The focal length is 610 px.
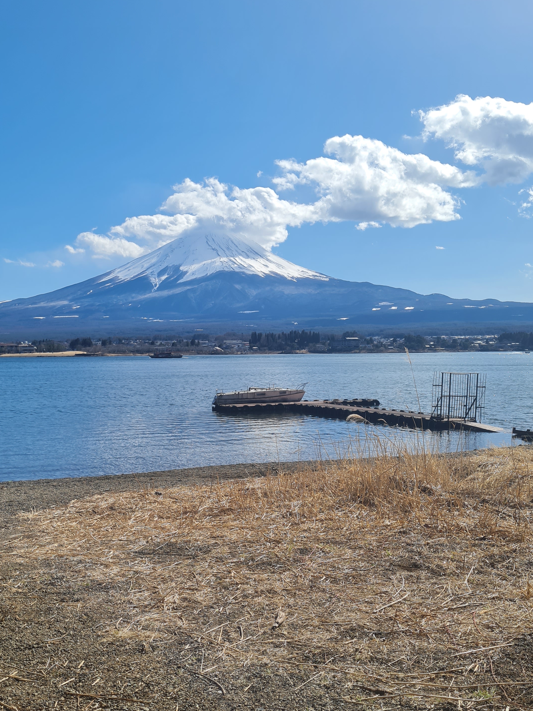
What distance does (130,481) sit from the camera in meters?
13.5

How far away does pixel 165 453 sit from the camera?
27.1 metres

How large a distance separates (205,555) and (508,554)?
2679mm

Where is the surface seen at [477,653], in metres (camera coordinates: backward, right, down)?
(-3.50, 1.22, 1.74)

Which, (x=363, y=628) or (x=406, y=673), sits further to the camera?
(x=363, y=628)

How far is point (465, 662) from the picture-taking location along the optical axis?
338 centimetres

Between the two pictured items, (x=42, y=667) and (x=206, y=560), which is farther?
(x=206, y=560)

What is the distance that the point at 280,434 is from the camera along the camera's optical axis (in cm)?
3518

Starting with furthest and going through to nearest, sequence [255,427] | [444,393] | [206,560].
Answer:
[444,393] > [255,427] > [206,560]

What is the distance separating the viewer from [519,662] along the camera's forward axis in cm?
341

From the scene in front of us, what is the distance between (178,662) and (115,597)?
1.18 m

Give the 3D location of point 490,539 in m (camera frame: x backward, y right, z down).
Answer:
(-5.82, 2.12, 1.77)

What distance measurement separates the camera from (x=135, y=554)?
17.8 feet

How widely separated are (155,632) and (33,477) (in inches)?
764

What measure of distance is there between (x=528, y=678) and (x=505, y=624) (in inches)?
27.1

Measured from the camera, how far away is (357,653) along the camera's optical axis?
11.4 ft

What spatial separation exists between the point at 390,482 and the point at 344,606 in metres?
3.57

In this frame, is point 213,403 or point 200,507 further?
point 213,403

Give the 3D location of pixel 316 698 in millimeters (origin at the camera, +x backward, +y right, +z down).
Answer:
(-2957, 251, 1732)

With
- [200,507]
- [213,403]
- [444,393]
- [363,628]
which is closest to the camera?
[363,628]

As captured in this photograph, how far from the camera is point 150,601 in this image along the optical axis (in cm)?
424

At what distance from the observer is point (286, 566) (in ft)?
16.6

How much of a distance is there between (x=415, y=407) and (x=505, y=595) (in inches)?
2029
